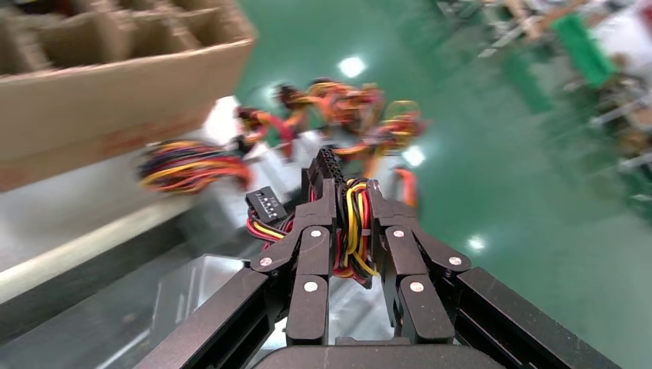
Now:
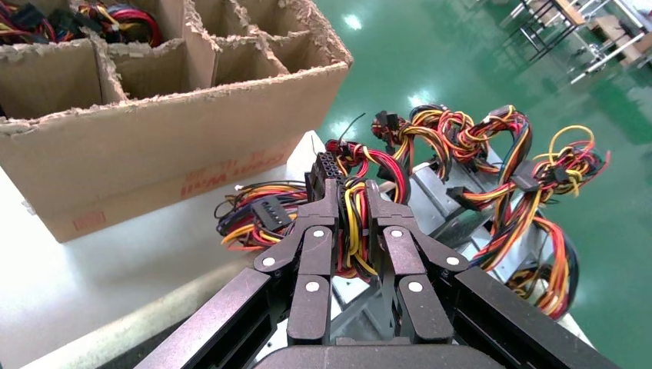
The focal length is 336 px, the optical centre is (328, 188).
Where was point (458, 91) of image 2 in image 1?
[381, 60]
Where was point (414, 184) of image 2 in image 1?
[301, 143]
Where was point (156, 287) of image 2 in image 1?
[84, 235]
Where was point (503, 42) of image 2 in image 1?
[424, 14]
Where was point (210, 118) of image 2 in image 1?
[124, 87]
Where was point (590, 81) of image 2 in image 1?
[500, 56]
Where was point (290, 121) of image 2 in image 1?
[201, 89]
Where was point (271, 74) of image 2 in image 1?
[179, 49]
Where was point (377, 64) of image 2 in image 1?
[304, 29]
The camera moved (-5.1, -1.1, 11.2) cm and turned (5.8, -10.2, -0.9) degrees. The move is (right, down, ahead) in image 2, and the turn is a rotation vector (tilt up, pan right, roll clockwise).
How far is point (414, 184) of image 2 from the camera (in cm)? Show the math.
Same point in image 1: (301, 143)
Lens distortion: small
Without the rotation = (301, 143) rotated by (-5.8, 10.2, 0.9) degrees = (361, 177)
Disparity in x = 361 − 414 = -53 px
Pixels from centre = 361 − 328 = 33 px
Depth = (focal length × move right − pixels from centre × move ahead) / disparity = (336 × (-5.1) − 33 × 11.2) / (-53) = (-1713.6 − 369.6) / (-53) = -2083.2 / (-53) = 39.3 cm
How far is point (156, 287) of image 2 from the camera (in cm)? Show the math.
Same point in image 1: (84, 235)
Lens distortion: small
Without the rotation = (84, 235) rotated by (-5.8, 10.2, 0.9) degrees = (162, 261)
Disparity in y = 261 − 287 = -26 px
Pixels from centre = 261 − 188 = 73 px
Depth = (focal length × move down − pixels from centre × move ahead) / disparity = (336 × (-1.1) − 73 × 11.2) / (-26) = (-369.6 − 817.6) / (-26) = -1187.2 / (-26) = 45.7 cm
